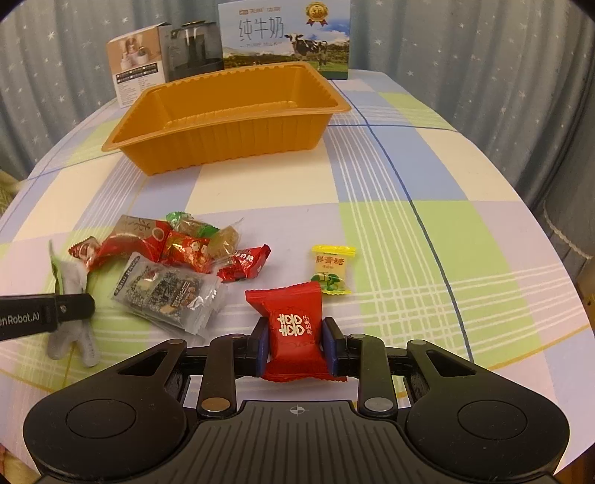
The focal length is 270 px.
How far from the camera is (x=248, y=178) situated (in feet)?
0.908

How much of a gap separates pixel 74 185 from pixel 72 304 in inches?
10.65

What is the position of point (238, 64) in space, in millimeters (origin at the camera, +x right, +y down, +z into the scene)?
(-124, -412, 483)

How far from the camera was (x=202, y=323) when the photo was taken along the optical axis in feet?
0.523

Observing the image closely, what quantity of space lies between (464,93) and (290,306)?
3.491 feet

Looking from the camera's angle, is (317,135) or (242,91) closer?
(317,135)

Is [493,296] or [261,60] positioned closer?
[493,296]

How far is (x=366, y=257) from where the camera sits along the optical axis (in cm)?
21.0

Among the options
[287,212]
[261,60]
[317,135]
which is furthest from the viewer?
[261,60]

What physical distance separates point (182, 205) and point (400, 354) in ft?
0.780

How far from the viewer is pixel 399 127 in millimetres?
359

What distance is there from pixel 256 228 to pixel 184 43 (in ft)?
1.658

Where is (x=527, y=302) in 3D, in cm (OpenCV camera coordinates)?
(19.5, 3.8, 17.3)

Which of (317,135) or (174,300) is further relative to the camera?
(317,135)

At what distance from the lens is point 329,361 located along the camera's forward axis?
0.101m

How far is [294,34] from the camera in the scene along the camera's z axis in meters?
0.441

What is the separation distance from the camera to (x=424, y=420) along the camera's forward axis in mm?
48

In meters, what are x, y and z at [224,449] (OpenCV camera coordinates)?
(-0.014, 0.036, 0.042)

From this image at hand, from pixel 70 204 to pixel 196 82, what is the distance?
10.27 inches

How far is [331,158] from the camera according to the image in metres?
0.300

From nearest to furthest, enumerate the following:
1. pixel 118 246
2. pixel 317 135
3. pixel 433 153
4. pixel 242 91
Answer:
pixel 118 246
pixel 317 135
pixel 433 153
pixel 242 91

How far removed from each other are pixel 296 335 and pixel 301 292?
0.023 meters

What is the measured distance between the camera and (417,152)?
0.315m
